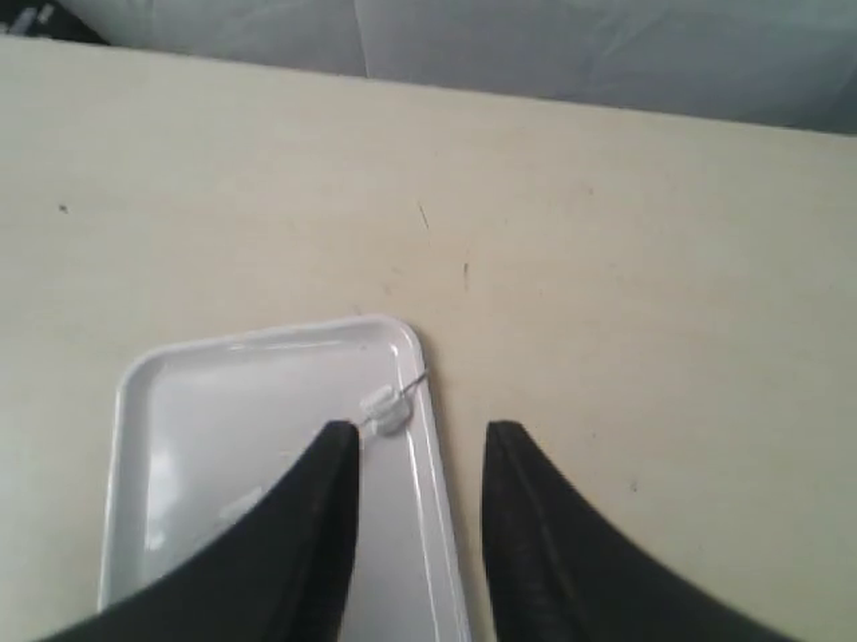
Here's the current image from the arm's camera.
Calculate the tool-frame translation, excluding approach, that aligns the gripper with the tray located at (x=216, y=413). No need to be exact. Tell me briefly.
The gripper should go 132 millimetres left and 151 millimetres down.

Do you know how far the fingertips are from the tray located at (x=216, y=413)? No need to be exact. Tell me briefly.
The gap is 339 millimetres.

